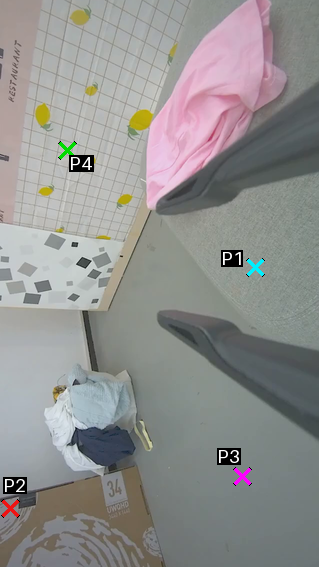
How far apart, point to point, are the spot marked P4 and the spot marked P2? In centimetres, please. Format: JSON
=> {"answer_cm": 134.4}
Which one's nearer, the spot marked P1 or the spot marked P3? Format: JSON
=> {"answer": "spot marked P1"}
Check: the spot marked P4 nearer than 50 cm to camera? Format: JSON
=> {"answer": false}
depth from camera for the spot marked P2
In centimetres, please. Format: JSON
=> {"answer_cm": 87.0}
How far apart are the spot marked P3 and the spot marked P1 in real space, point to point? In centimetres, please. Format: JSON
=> {"answer_cm": 71.6}
